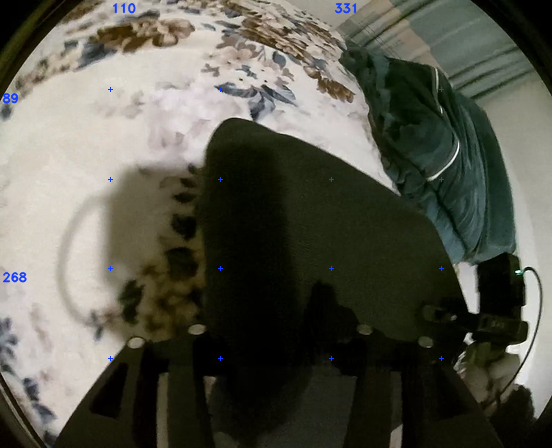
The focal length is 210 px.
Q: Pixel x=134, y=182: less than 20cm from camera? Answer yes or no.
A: Yes.
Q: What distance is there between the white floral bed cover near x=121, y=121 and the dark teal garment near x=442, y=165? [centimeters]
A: 47.0
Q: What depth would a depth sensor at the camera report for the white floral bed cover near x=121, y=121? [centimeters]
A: 12.2
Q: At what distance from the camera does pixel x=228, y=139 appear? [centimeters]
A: 13.7
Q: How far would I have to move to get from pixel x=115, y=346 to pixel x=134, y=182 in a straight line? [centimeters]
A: 11.8
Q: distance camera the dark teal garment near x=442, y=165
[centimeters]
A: 29.5
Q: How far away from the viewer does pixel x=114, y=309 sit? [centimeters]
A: 10.3
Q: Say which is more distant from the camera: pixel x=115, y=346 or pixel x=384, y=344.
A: pixel x=115, y=346
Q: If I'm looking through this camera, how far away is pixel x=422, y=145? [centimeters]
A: 29.4
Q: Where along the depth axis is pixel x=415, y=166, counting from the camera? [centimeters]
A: 31.3
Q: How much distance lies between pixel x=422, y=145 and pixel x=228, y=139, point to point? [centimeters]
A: 34.5
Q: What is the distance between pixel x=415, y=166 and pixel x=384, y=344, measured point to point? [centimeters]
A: 35.5
